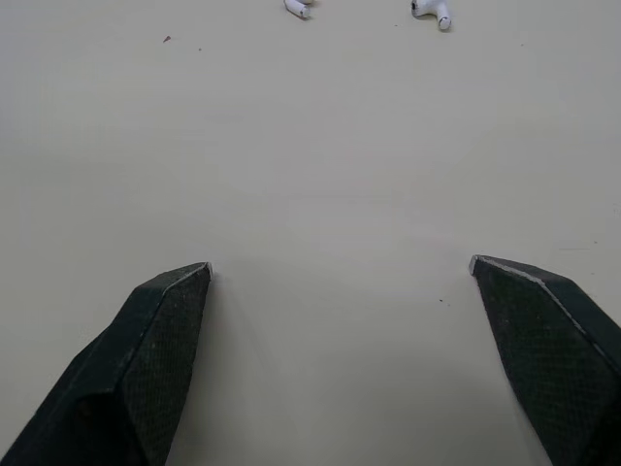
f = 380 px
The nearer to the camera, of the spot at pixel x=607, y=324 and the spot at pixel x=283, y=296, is the spot at pixel x=607, y=324.
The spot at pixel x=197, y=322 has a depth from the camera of 0.087 m.
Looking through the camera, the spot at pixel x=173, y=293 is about 0.077 m away.
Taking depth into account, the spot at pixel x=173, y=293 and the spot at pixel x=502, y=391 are 0.077 m apart.
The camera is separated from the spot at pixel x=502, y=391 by 0.086 m.
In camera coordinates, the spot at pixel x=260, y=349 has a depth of 0.095 m.
